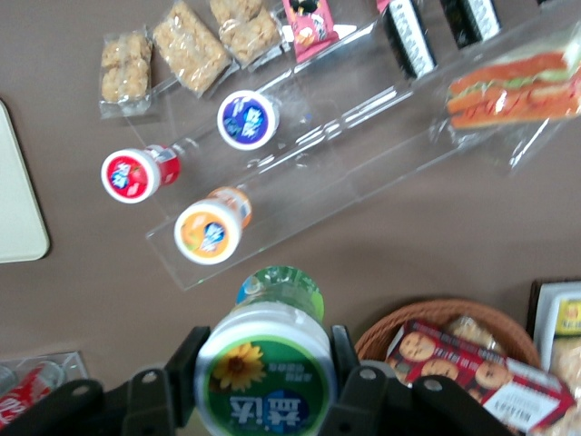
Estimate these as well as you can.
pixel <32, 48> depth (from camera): 49.0 centimeters
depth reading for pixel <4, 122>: 51.6 centimeters
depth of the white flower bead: not in this picture
